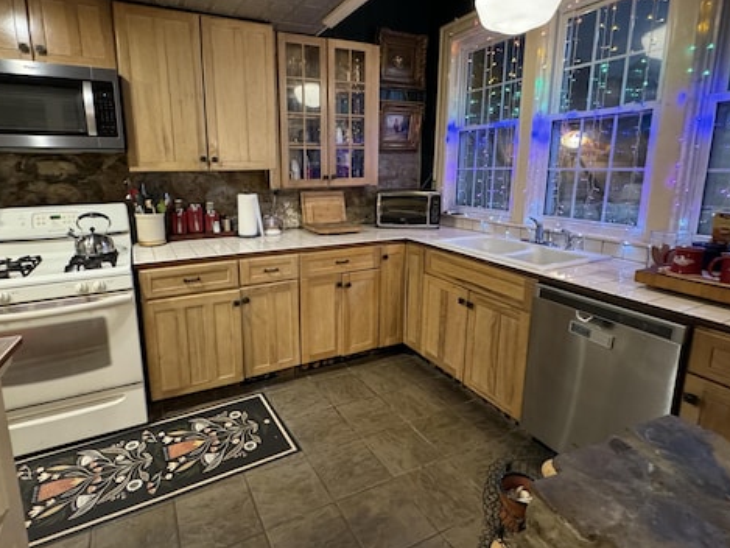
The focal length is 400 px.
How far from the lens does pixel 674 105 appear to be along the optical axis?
6.80ft

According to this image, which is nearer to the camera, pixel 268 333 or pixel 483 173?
pixel 268 333

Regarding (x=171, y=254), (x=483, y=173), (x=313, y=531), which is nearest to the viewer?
(x=313, y=531)

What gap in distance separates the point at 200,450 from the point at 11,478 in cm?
112

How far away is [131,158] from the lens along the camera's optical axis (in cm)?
222

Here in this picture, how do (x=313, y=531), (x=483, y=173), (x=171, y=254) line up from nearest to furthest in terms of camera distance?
(x=313, y=531)
(x=171, y=254)
(x=483, y=173)

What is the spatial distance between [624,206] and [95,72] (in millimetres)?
3025

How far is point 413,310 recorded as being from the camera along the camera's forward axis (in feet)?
9.71

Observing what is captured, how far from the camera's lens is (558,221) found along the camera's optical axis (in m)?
2.74

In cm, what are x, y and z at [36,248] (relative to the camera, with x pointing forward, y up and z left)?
(214, 15, 191)

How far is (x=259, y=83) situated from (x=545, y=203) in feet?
6.86

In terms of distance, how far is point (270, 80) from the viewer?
2535mm

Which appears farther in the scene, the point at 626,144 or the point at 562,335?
the point at 626,144

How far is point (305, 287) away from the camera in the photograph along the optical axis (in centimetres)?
264

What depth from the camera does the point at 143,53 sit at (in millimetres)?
2107

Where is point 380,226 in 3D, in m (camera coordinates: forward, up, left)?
(3.30, 0.41, -0.11)

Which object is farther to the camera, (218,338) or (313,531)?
(218,338)

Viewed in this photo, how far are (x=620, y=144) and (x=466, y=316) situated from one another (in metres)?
1.32

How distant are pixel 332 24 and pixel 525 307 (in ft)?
7.10

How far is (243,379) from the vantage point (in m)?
2.56

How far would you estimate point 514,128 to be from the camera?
2.92 m

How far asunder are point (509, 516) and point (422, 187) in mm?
2902

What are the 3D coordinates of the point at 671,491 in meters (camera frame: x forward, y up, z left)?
(0.83, -0.39, -0.56)
